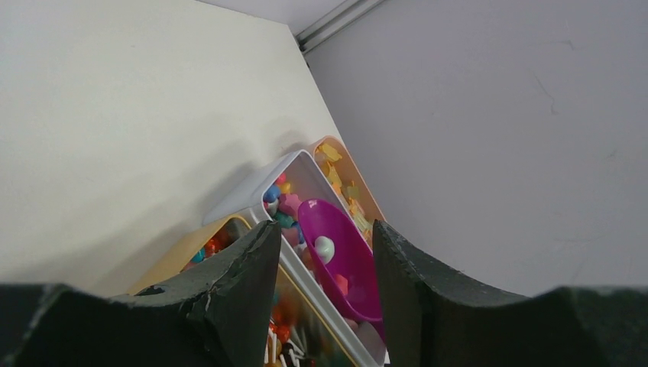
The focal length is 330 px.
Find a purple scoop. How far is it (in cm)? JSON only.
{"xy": [325, 221], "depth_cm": 30.7}
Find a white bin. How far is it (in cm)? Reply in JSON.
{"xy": [241, 204], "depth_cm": 24.0}
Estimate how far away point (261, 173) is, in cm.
29.5
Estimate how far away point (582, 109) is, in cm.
47.4
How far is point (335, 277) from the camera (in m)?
0.300
